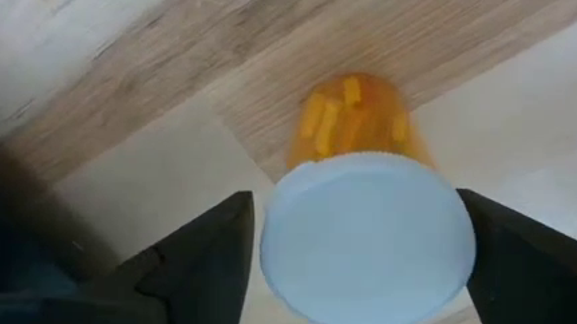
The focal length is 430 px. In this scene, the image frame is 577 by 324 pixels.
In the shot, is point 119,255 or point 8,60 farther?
point 119,255

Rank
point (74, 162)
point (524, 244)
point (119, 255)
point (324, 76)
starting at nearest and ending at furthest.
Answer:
point (524, 244) → point (324, 76) → point (74, 162) → point (119, 255)

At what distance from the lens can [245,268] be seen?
97mm

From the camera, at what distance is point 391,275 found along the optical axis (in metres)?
0.09

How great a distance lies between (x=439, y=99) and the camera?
13.7 cm

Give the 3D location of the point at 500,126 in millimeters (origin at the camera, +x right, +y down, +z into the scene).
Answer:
(71, -12, 140)

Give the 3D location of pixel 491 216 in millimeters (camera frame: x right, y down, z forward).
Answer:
(41, 11, 86)

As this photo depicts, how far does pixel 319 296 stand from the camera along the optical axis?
0.09 metres

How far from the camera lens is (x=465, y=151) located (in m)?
0.14

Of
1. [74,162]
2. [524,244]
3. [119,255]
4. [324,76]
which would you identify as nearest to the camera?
[524,244]

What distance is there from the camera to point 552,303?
0.07 meters

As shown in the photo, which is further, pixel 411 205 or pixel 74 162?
pixel 74 162

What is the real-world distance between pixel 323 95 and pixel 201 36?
41 millimetres

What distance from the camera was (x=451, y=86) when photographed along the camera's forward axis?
134 mm

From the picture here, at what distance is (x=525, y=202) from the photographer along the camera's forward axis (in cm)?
15.4

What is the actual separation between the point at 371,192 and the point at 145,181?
0.10m

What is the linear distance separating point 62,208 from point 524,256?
0.16 m

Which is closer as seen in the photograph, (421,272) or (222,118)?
(421,272)

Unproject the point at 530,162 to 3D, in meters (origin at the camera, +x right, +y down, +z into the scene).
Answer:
(0.084, 0.000, 0.146)

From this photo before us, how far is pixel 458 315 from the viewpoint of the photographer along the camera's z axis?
18.4 centimetres

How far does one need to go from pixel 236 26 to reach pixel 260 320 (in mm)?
126

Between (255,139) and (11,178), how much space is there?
0.09 metres

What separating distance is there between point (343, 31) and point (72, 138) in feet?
0.33
